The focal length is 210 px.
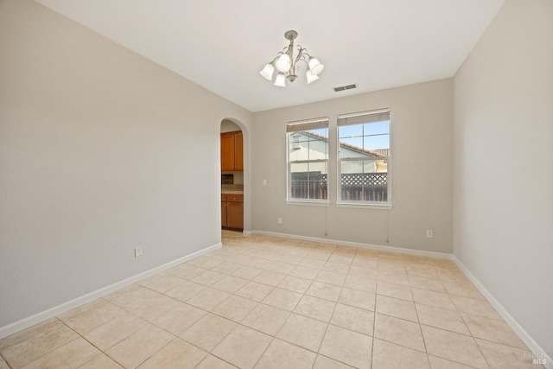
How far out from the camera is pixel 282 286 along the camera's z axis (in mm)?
2406

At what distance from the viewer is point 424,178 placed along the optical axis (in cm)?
331

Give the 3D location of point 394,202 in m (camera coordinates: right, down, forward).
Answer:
(1.99, 0.31, 3.52)

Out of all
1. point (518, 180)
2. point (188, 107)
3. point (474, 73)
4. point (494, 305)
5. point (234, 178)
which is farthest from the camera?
point (234, 178)

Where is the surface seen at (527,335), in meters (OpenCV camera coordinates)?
(1.83, 1.10, 1.52)

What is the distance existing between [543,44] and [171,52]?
335 cm

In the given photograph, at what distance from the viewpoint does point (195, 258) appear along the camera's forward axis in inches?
128

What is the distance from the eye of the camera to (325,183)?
409 cm

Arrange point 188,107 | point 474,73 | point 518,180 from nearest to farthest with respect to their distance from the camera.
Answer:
point 518,180
point 474,73
point 188,107

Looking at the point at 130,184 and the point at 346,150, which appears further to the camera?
the point at 346,150

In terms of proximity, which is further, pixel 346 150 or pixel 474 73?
pixel 346 150

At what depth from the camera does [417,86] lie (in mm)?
3330

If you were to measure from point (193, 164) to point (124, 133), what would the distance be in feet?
3.38

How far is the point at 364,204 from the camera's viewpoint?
3.73 meters

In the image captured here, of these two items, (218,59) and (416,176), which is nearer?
(218,59)

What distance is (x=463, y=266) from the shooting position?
108 inches

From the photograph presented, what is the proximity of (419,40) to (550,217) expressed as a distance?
2067 mm

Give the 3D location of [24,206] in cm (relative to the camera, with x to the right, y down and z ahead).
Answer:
(-209, 19, 173)

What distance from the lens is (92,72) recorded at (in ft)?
7.02

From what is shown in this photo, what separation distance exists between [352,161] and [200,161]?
2690 mm

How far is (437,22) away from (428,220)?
2644 mm

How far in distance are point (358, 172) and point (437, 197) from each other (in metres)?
1.24

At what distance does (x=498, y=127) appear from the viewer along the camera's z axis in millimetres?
1933
